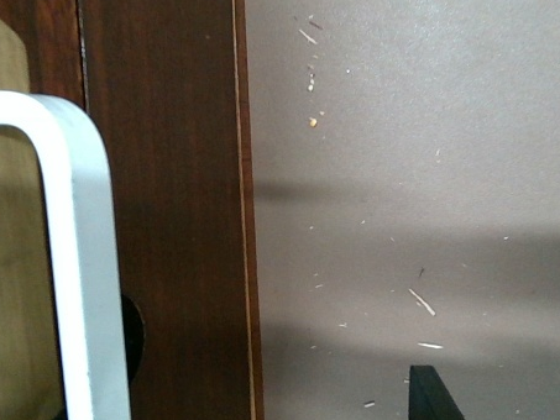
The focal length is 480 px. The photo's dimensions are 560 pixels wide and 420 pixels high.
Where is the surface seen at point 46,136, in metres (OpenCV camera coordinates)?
(-0.050, -0.016, 0.104)

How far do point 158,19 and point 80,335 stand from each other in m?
0.13

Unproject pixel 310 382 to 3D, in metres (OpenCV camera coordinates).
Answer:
(0.017, 0.094, 0.263)

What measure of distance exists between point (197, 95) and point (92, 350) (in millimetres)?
131

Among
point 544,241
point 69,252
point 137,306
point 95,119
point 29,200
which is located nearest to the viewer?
point 69,252

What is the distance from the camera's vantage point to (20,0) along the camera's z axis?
13.0 centimetres

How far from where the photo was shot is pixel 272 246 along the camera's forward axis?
26.1 cm

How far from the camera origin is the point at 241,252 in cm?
25.1

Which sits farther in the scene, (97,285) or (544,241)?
(544,241)

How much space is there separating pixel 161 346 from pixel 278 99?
0.13 metres

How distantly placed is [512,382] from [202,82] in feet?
0.66

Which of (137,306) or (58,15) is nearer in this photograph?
(58,15)

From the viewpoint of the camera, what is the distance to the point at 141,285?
7.12 inches

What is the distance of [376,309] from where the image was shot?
9.54 inches

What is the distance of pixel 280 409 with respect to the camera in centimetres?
27.3

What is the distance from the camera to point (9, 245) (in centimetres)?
12.2

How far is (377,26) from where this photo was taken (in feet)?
0.73

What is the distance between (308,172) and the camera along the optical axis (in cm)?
24.6

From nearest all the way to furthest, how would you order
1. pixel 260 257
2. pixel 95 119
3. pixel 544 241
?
pixel 95 119 → pixel 544 241 → pixel 260 257

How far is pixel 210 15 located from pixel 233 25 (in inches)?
0.77

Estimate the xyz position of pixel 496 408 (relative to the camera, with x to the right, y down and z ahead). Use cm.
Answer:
(10.4, 9.5, 22.5)

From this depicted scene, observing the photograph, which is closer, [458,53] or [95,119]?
[95,119]

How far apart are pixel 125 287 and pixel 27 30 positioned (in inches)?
3.48
